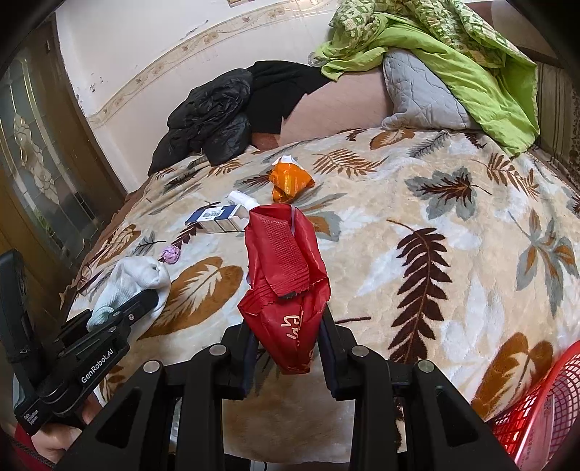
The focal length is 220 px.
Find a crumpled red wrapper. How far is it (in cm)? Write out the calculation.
Pixel: (286, 282)
Edges: (249, 285), (330, 292)
Size in the image = √((330 − 249)² + (292 − 285)²) = 81 px
Actual size ≈ 4.1 cm
Depth = focal length × actual size / size in the image = 220 × 4.1 / 81 = 11.1 cm
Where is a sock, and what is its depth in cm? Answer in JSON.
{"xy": [134, 279], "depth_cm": 16.1}
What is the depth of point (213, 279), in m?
0.271
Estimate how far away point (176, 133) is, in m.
0.663
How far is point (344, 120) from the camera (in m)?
0.587
